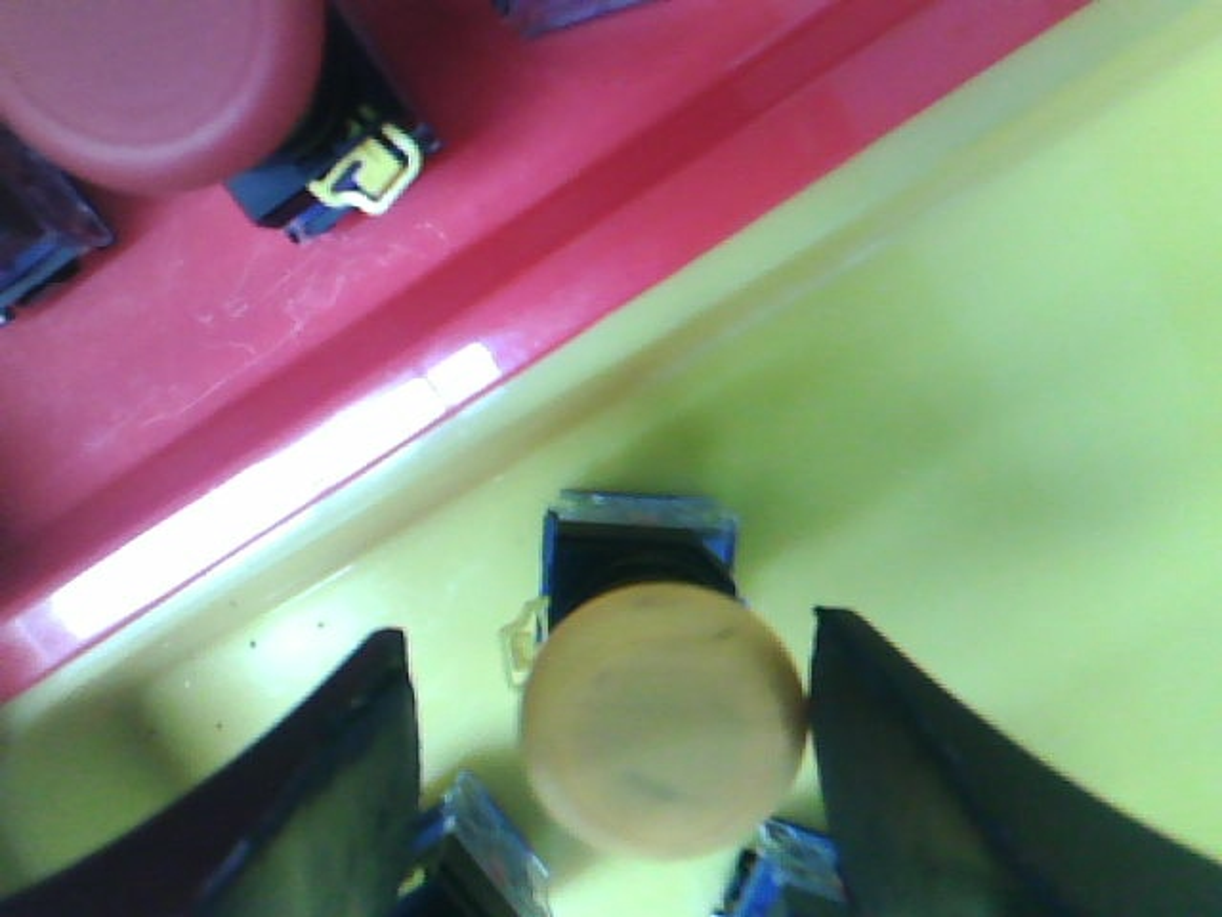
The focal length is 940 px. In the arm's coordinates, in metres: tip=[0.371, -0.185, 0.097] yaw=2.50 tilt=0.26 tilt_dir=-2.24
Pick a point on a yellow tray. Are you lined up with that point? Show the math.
Yellow tray: at (993, 381)
Where the gripper would land: (628, 678)
Gap right in the image ≈ 0.078 m
Gap up in the image ≈ 0.033 m
Image right, in the arm's axes = (cos(yaw), sin(yaw)) = (cos(2.50), sin(2.50)) = (-0.801, 0.598)
Image up, in the arm's axes = (-sin(yaw), cos(yaw)) = (-0.598, -0.801)
Move = gap right × image right + gap up × image up = 0.078 × (-0.801, 0.598) + 0.033 × (-0.598, -0.801) = (-0.082, 0.020) m
New position = tip + move = (0.371, -0.185) + (-0.082, 0.020) = (0.289, -0.165) m
Distance to move = √((-0.082)² + 0.020²) = 0.084 m
Lined up (within 0.02 m)? 0.084 ≥ 0.02, so no
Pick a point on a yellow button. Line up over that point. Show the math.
Yellow button: at (663, 719)
Where the gripper would land: (628, 678)
Gap right in the image ≈ 0.004 m
Gap up in the image ≈ -0.006 m
Image right, in the arm's axes = (cos(yaw), sin(yaw)) = (cos(2.50), sin(2.50)) = (-0.801, 0.598)
Image up, in the arm's axes = (-sin(yaw), cos(yaw)) = (-0.598, -0.801)
Move = gap right × image right + gap up × image up = 0.004 × (-0.801, 0.598) + (-0.006) × (-0.598, -0.801) = (0.000, 0.007) m
New position = tip + move = (0.371, -0.185) + (0.000, 0.007) = (0.371, -0.178) m
Distance to move = √(0.000² + 0.007²) = 0.007 m
Lined up already (within 0.02 m)? 0.007 < 0.02, so yes
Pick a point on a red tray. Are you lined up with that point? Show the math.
Red tray: at (382, 342)
Where the gripper would land: (628, 678)
Gap right in the image ≈ -0.042 m
Gap up in the image ≈ 0.045 m
Image right, in the arm's axes = (cos(yaw), sin(yaw)) = (cos(2.50), sin(2.50)) = (-0.801, 0.598)
Image up, in the arm's axes = (-sin(yaw), cos(yaw)) = (-0.598, -0.801)
Move = gap right × image right + gap up × image up = -0.042 × (-0.801, 0.598) + 0.045 × (-0.598, -0.801) = (0.007, -0.061) m
New position = tip + move = (0.371, -0.185) + (0.007, -0.061) = (0.378, -0.246) m
Distance to move = √(0.007² + (-0.061)²) = 0.061 m
Lined up (within 0.02 m)? 0.061 ≥ 0.02, so no
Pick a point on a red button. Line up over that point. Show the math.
Red button: at (155, 77)
Where the gripper would land: (628, 678)
Gap right in the image ≈ -0.050 m
Gap up in the image ≈ 0.074 m
Image right, in the arm's axes = (cos(yaw), sin(yaw)) = (cos(2.50), sin(2.50)) = (-0.801, 0.598)
Image up, in the arm's axes = (-sin(yaw), cos(yaw)) = (-0.598, -0.801)
Move = gap right × image right + gap up × image up = -0.050 × (-0.801, 0.598) + 0.074 × (-0.598, -0.801) = (-0.004, -0.089) m
New position = tip + move = (0.371, -0.185) + (-0.004, -0.089) = (0.367, -0.274) m
Distance to move = √((-0.004)² + (-0.089)²) = 0.089 m
Lined up already (within 0.02 m)? 0.089 ≥ 0.02, so no
